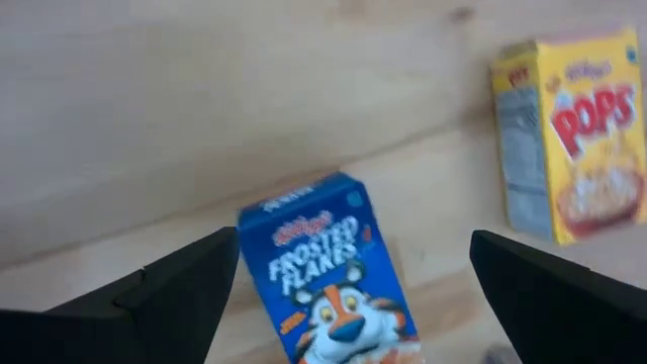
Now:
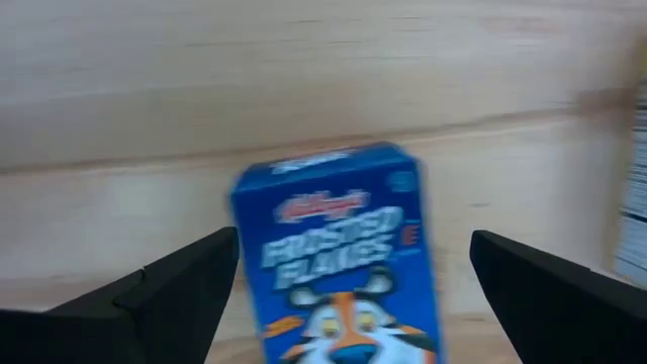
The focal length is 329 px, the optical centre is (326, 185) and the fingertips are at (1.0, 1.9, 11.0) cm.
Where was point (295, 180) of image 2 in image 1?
[282, 213]
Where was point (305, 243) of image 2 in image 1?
[297, 256]
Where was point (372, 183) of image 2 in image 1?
[335, 204]
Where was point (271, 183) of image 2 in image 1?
[264, 218]
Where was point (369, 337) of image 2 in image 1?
[355, 313]
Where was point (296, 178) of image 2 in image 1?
[281, 211]
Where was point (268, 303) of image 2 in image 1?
[279, 307]
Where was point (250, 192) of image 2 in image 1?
[251, 228]
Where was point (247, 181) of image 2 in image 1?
[245, 221]
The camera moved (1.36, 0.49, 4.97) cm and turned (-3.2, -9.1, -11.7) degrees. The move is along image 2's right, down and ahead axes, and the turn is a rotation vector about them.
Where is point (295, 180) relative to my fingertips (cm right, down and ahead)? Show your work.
In image 1: (282, 213)
Lens distortion: small
With the camera's turn undone = (282, 213) rotated by (3.2, 9.1, 11.7) degrees = (331, 190)
Shift in x = 331 - 295 = 36 px
Pixels from centre = 331 - 326 = 5 px
Depth = (focal length * move right - pixels from centre * move ahead) / shift = (329 * 1.36 - 5 * 4.97) / 36 = (447.44 - 24.85) / 36 = 422.59 / 36 = 11.7 cm
Right of the camera = (x - centre x) * depth / focal length = (295 - 326) * 11.7 / 329 = -1.1 cm
Down from the camera = (y - centre y) * depth / focal length = (180 - 185) * 11.7 / 329 = -0.2 cm
Offset = (right, down, depth) - fingertips = (-1.1, -0.2, 11.7) - (1.0, 1.9, 11.0) = (-2.1, -2.1, 0.7) cm
Would closing now pinch that exact spot? maybe
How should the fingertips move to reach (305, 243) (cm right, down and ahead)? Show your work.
In image 1: (297, 256)
Lens distortion: small
With the camera's turn undone = (297, 256) rotated by (3.2, 9.1, 11.7) degrees = (337, 235)
Shift in x = 337 - 305 = 32 px
Pixels from centre = 337 - 326 = 11 px
Depth = (focal length * move right - pixels from centre * move ahead) / shift = (329 * 1.36 - 11 * 4.97) / 32 = (447.44 - 54.67) / 32 = 392.77 / 32 = 12.3 cm
Right of the camera = (x - centre x) * depth / focal length = (305 - 326) * 12.3 / 329 = -0.8 cm
Down from the camera = (y - centre y) * depth / focal length = (243 - 185) * 12.3 / 329 = 2.2 cm
Offset = (right, down, depth) - fingertips = (-0.8, 2.2, 12.3) - (1.0, 1.9, 11.0) = (-1.8, 0.3, 1.3) cm
Would closing now pinch that exact spot? maybe
